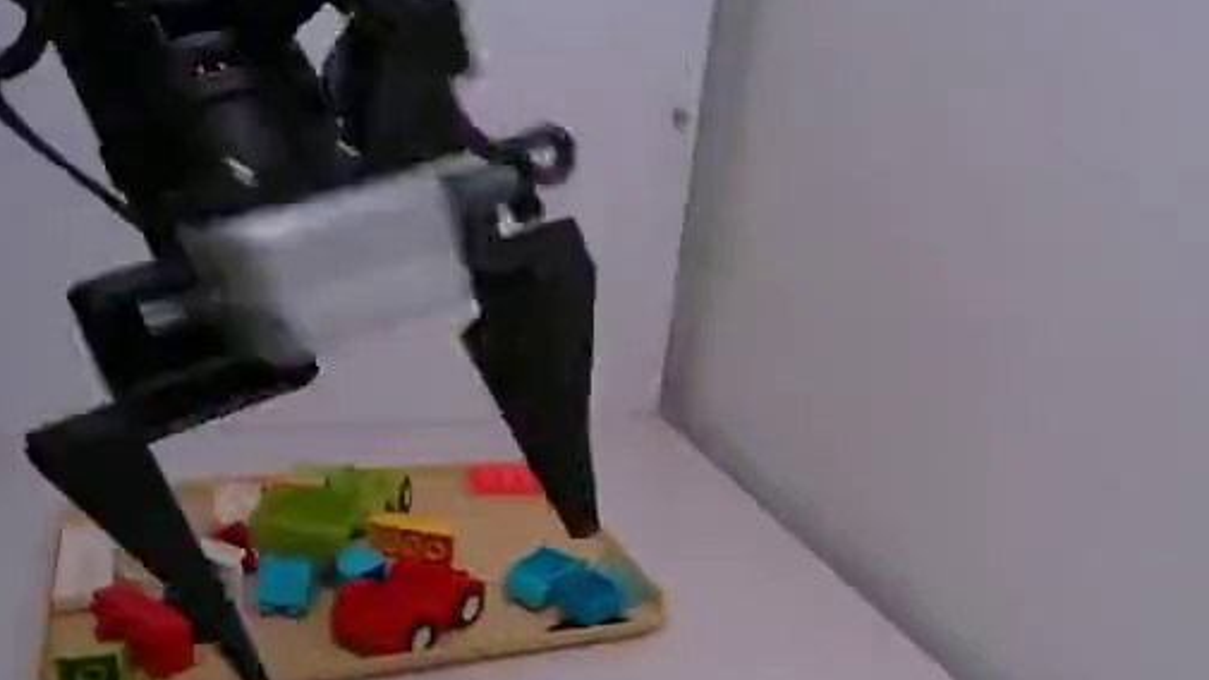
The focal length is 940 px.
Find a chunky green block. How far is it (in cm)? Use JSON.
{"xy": [96, 674], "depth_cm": 49.6}
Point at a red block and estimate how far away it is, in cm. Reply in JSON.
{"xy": [132, 616], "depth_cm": 52.0}
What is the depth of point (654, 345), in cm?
100.3
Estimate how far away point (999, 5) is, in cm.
60.2
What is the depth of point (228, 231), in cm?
16.0
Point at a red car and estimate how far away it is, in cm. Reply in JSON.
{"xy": [398, 614], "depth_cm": 56.6}
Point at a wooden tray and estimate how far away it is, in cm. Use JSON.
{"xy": [501, 530], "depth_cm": 73.6}
